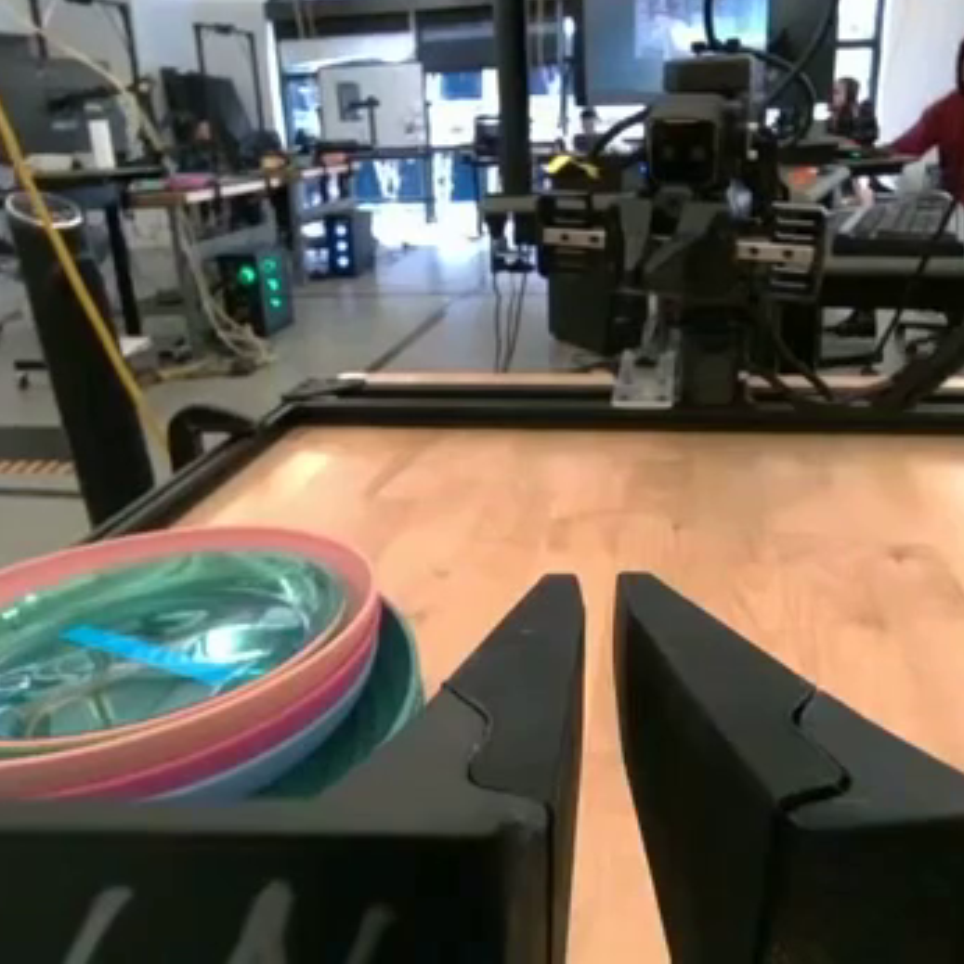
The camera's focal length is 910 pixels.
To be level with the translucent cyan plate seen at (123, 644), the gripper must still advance 22.4 centimeters.
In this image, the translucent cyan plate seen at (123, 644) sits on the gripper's left.
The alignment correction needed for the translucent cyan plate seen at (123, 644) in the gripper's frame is 17.0 centimeters to the left and 13.7 centimeters down.
